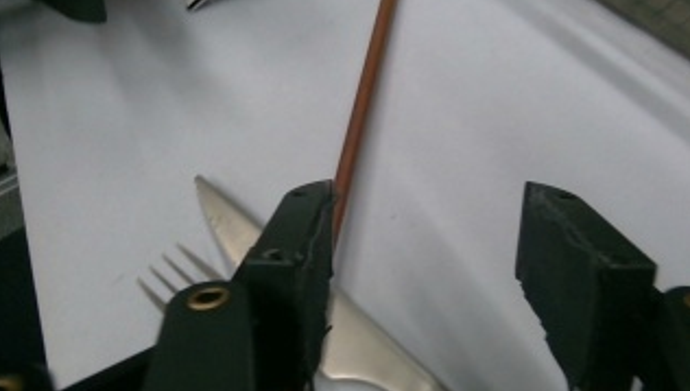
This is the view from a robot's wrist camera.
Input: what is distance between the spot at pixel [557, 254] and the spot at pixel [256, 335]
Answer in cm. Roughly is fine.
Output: Looks like 5 cm.
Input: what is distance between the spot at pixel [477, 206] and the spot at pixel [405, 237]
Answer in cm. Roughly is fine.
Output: Looks like 3 cm.
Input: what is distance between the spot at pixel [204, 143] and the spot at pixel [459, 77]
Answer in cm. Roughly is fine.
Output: Looks like 12 cm.
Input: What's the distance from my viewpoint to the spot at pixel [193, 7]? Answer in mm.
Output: 269 mm from the camera.
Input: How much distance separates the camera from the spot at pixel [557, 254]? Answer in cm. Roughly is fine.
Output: That's 8 cm.
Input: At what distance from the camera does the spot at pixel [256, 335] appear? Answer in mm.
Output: The depth is 71 mm.
